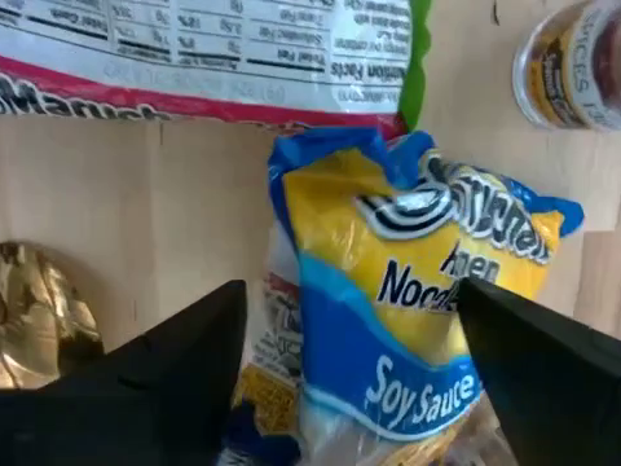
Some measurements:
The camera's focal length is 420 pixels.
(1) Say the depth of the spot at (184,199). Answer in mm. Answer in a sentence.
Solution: From the lens, the spot at (184,199) is about 145 mm away.
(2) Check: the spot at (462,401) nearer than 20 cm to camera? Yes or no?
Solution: Yes.
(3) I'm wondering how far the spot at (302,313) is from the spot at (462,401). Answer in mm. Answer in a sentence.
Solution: In the real scene, the spot at (462,401) and the spot at (302,313) are separated by 50 mm, point to point.
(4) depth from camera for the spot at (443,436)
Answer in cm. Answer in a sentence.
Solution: The camera is separated from the spot at (443,436) by 10.4 cm.
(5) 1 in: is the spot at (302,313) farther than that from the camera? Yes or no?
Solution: Yes.
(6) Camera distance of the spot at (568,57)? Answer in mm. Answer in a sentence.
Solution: From the viewpoint of this photo, the spot at (568,57) is 121 mm away.
